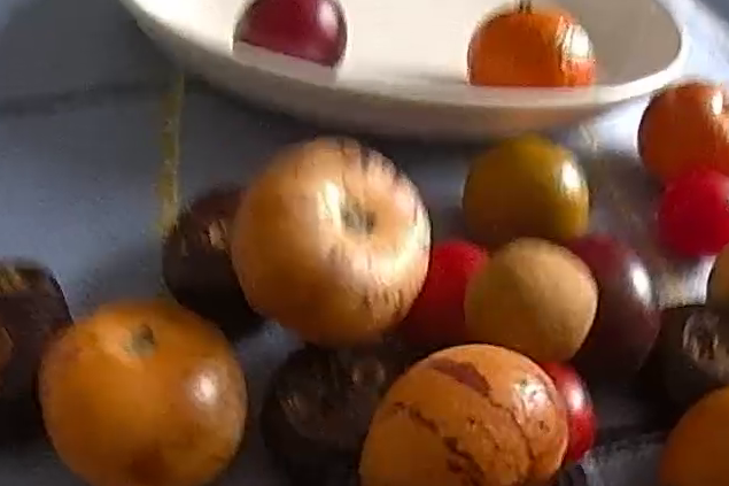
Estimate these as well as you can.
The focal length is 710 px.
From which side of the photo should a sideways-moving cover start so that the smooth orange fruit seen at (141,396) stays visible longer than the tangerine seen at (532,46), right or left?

right

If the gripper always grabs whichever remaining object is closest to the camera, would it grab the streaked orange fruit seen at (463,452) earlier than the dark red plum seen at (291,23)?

yes

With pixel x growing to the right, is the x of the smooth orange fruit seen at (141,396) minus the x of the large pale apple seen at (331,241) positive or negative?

negative

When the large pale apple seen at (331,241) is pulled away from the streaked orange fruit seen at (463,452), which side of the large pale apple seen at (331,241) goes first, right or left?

left

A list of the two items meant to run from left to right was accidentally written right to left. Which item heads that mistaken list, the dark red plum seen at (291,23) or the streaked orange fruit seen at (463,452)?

the streaked orange fruit

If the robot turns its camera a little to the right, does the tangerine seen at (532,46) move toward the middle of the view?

yes

